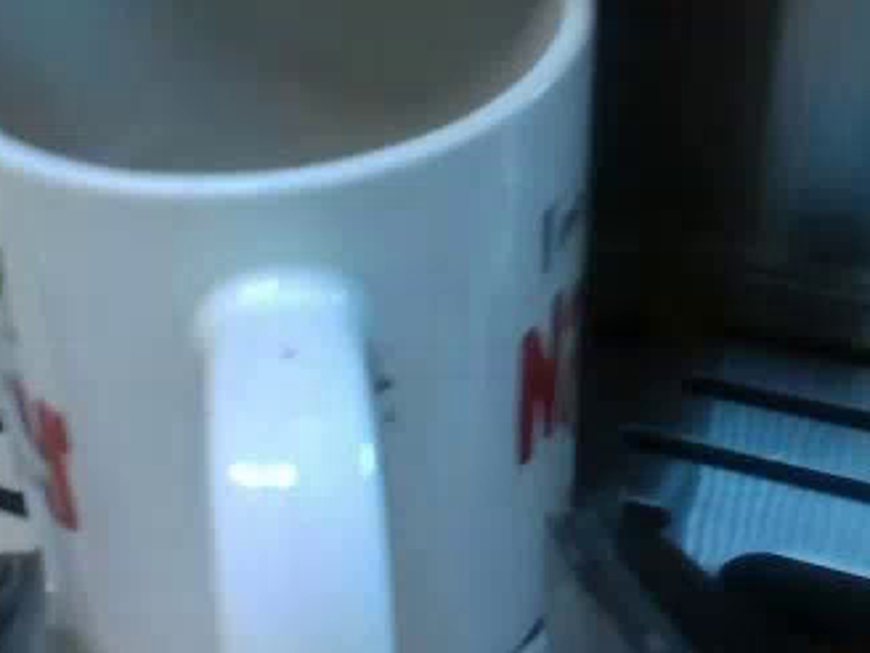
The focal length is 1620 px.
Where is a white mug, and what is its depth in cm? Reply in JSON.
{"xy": [261, 112], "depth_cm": 24.0}
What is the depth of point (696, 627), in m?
0.10
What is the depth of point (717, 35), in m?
0.27
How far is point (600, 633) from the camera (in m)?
0.10
